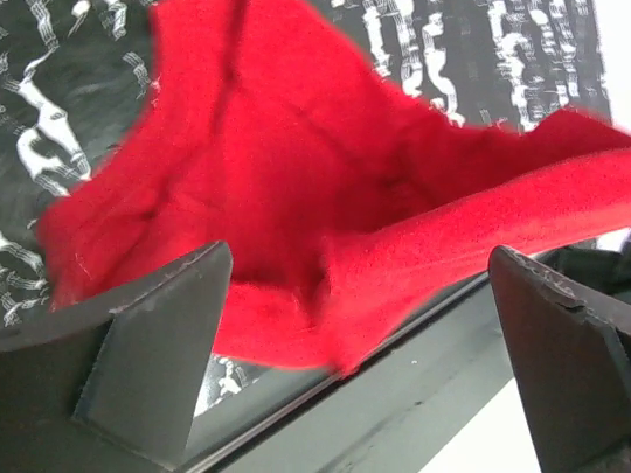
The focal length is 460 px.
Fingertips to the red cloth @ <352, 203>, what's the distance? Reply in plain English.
The red cloth @ <352, 203> lies roughly 20.7 centimetres from the fingertips.
